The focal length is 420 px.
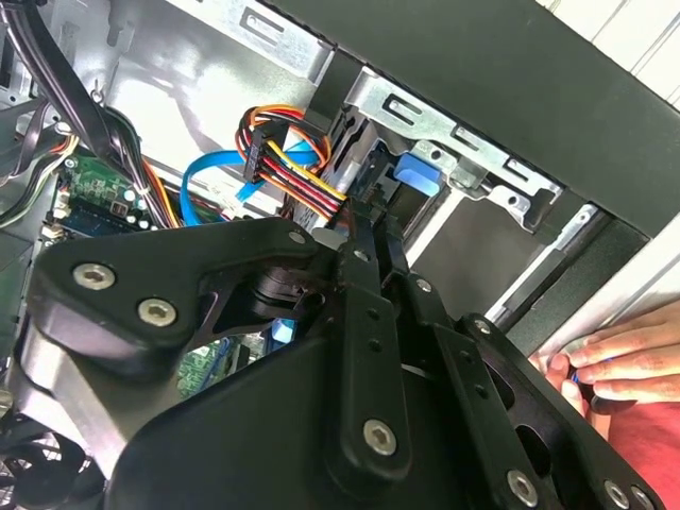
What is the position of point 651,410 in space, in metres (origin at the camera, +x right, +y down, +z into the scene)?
(0.410, 0.208, 0.544)

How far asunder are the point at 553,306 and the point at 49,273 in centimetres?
16.6

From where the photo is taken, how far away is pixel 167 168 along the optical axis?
1.015 feet

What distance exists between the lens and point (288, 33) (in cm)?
11.8

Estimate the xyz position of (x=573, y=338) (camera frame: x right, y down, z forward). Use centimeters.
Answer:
(23.5, 8.7, 41.8)

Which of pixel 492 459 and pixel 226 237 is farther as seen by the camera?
pixel 226 237

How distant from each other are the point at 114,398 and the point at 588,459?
9.2 cm

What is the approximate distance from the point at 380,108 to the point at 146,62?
0.216 metres

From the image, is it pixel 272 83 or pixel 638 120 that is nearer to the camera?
pixel 638 120

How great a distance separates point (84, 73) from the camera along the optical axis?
0.723 feet

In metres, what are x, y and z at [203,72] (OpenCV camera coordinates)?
(-0.090, -0.119, 0.279)

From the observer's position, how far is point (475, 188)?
6.25 inches

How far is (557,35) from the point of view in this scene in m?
0.117

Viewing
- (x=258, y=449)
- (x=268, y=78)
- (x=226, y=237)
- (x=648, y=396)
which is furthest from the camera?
(x=648, y=396)

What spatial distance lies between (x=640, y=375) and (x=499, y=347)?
1.097 ft

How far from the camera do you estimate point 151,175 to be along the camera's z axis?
24.3 centimetres

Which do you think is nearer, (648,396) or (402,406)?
(402,406)

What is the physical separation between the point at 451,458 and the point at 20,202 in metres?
0.338

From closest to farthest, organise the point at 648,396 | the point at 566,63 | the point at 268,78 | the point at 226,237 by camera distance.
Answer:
the point at 226,237
the point at 566,63
the point at 268,78
the point at 648,396

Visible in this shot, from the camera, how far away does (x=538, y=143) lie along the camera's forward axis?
13.3 centimetres

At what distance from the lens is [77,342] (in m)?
0.069

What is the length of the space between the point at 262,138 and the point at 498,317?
0.119 meters

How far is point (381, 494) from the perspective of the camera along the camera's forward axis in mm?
63
